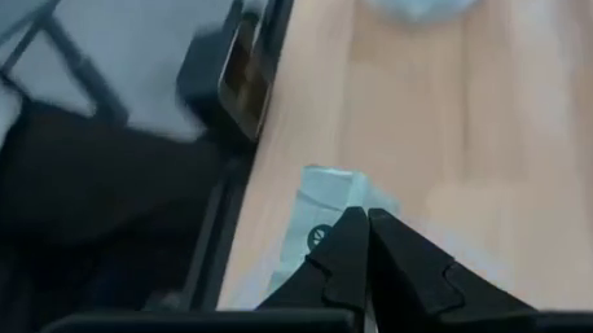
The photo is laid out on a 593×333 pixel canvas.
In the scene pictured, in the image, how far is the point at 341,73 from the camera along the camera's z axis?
24.7 cm

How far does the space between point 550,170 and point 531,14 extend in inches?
4.05

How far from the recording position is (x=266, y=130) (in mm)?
240

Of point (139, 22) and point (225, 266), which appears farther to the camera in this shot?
point (139, 22)

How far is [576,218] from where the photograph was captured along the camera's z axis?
0.171 m

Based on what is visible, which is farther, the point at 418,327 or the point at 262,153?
the point at 262,153

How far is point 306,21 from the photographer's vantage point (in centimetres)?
27.8

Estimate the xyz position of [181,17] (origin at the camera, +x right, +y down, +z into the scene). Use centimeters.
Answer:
(-48.6, -63.5, 180.3)

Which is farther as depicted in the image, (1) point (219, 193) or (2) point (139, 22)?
(2) point (139, 22)

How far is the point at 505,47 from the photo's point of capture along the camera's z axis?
225 mm

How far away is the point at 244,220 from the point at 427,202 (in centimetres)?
9.1

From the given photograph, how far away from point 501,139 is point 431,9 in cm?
9.2

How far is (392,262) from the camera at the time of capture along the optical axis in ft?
0.253

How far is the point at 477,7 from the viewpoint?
9.64 inches

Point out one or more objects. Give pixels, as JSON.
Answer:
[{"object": "sachet", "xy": [324, 198]}]

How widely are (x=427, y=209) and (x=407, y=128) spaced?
0.152ft

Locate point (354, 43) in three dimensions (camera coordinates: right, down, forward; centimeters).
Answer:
(3.6, -7.6, 25.6)

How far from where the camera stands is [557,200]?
0.581ft
